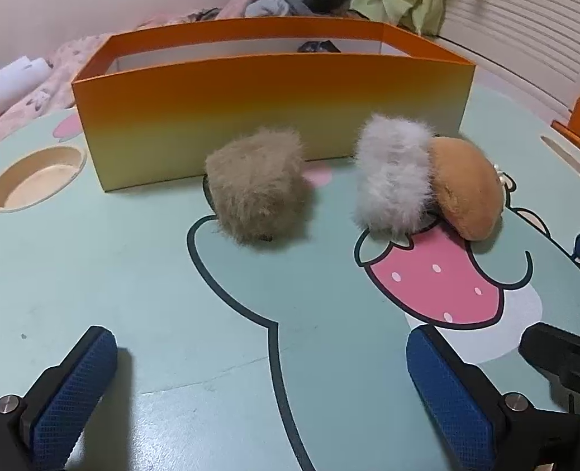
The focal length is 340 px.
Depth reading at the point at (369, 32)?
Answer: around 11 inches
Find the distance between the point at (30, 232) and the camera.
Answer: around 6 inches
what depth is the point at (533, 245) at
Answer: around 6 inches
